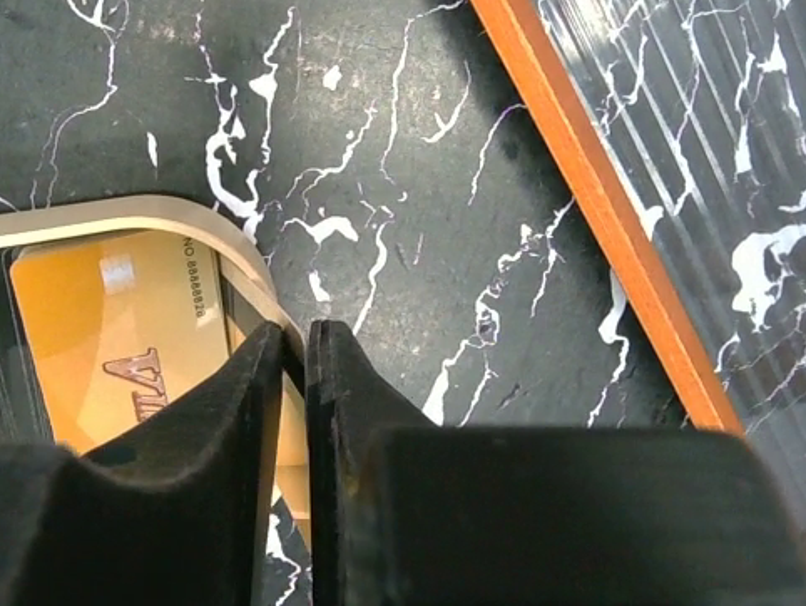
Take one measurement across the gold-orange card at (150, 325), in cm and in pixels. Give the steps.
Actual size ~ 5.3 cm
Edges: (34, 356), (222, 307)
Size in pixels = sqrt((222 - 34)**2 + (356 - 307)**2) = 194 px
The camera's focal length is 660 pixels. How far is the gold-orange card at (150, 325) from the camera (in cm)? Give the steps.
Depth = focal length * actual size / size in pixels = 660 * 5.3 / 194 = 18.0 cm
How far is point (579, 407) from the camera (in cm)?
24.9
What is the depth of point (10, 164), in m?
0.20
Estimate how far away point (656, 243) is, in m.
0.23
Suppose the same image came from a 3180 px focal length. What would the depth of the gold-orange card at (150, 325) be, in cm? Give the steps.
Depth = focal length * actual size / size in pixels = 3180 * 5.3 / 194 = 86.9 cm
